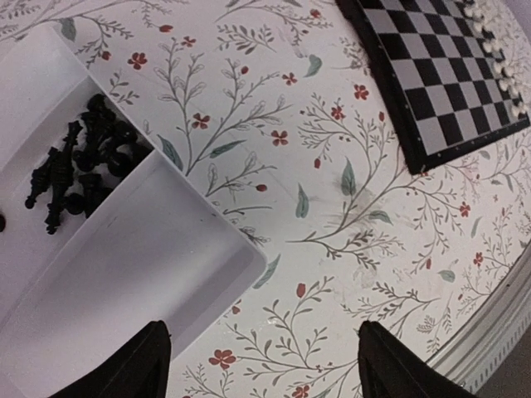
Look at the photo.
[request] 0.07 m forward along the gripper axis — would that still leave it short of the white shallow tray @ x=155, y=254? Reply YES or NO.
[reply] YES
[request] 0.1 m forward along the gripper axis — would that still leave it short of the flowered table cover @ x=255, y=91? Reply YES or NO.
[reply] YES
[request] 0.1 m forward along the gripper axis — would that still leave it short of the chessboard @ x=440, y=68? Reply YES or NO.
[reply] YES
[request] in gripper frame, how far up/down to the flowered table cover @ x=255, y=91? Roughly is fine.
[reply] up 3 in
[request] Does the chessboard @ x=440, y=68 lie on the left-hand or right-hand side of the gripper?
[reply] right
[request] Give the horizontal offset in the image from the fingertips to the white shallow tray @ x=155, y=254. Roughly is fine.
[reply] left 3 in
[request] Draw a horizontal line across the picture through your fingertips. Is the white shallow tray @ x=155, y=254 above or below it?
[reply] above
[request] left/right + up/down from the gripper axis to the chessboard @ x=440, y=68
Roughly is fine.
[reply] right 7 in; up 4 in
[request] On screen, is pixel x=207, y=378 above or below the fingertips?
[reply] below
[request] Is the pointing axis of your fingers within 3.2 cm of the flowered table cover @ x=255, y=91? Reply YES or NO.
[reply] NO
